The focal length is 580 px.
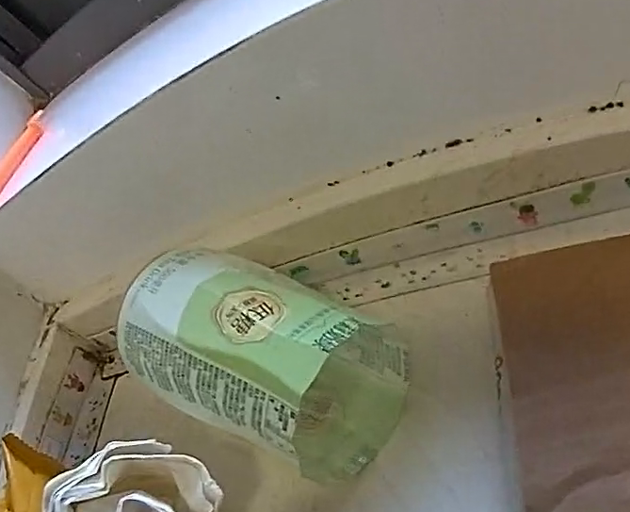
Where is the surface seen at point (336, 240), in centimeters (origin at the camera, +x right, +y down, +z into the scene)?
(0.9, -0.7, 24.5)

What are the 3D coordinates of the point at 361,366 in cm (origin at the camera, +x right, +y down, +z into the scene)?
(1.4, 3.4, 17.8)

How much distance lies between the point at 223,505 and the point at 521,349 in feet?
0.438

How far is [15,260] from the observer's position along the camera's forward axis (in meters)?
0.287

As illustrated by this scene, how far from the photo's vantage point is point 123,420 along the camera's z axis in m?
0.286

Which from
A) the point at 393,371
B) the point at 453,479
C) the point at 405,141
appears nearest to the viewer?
the point at 453,479

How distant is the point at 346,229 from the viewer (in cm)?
23.9

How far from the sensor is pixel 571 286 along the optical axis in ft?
0.604

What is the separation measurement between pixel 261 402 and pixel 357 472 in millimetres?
52

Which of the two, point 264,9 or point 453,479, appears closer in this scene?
point 453,479

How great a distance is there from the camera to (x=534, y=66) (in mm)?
184

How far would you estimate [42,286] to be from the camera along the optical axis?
304 millimetres

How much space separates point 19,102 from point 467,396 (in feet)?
1.027

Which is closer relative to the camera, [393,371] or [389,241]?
[393,371]

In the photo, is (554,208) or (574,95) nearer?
(574,95)

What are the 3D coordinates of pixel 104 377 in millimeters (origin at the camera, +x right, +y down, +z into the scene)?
(-123, 66, 316)

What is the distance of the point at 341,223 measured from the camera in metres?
0.238

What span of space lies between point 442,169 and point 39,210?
18.4cm

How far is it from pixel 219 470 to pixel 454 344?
0.366ft

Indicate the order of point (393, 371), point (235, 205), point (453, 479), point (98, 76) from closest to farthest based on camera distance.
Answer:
1. point (453, 479)
2. point (393, 371)
3. point (235, 205)
4. point (98, 76)

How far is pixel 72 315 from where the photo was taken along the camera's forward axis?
1.001 feet

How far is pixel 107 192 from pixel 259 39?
10.4cm

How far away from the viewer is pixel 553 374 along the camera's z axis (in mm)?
168
